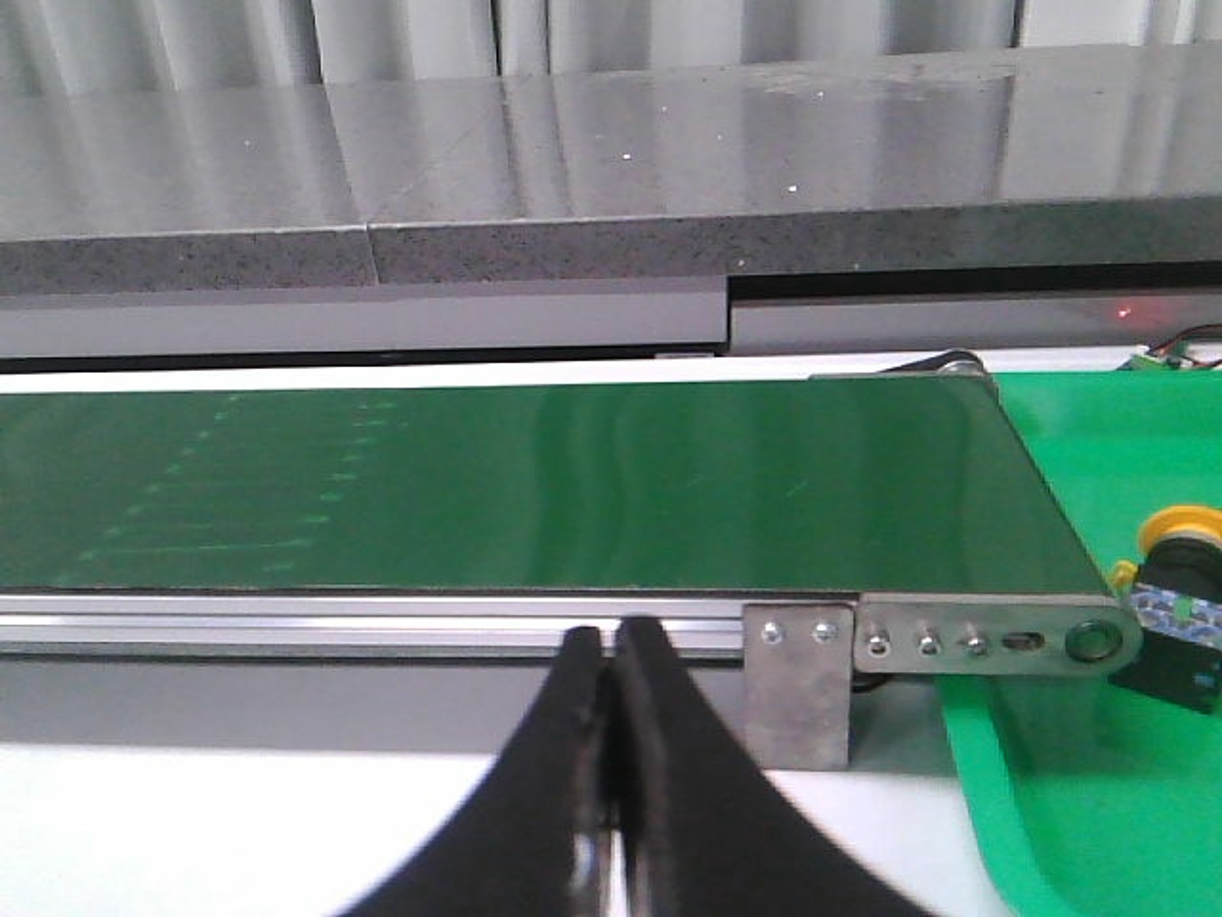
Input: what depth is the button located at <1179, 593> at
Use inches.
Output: 13.1 inches
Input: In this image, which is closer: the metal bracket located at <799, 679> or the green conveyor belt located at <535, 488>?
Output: The metal bracket
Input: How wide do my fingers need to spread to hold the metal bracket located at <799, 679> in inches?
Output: 1.3 inches
